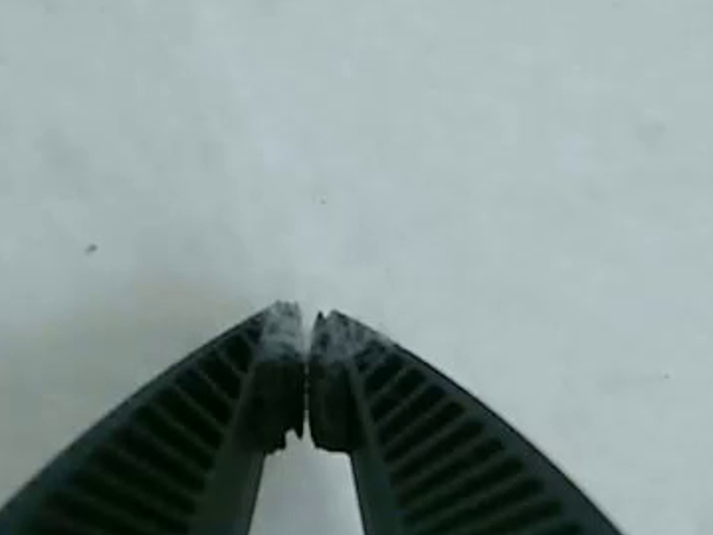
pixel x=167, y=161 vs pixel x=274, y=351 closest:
Pixel x=274, y=351.
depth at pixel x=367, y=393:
0.119 metres.
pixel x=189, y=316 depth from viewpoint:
0.159 metres.
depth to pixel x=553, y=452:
0.169 metres.
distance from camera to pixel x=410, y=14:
0.165 metres.
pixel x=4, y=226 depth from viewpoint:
0.155 metres.
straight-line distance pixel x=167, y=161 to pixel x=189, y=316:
0.028 metres.
